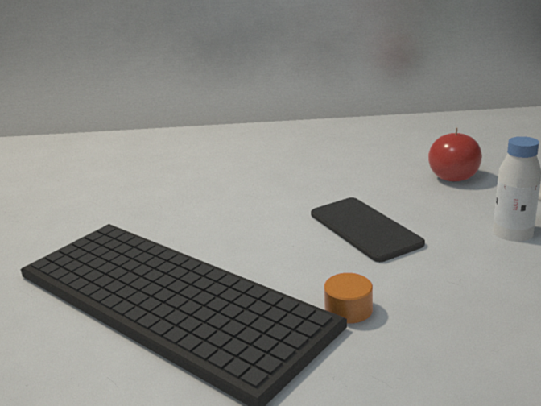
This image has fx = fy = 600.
### Pixel x=535, y=186 is how far from the camera (inches)? Leave out the unit.
26

### Guess how far the bottle seen at x=518, y=191 is from the lens. Answer in inches. Leave out the unit.
26

### How far off is the bottle seen at x=518, y=191 from the cylinder seen at x=348, y=296 (inches)? Leave out the unit.
9

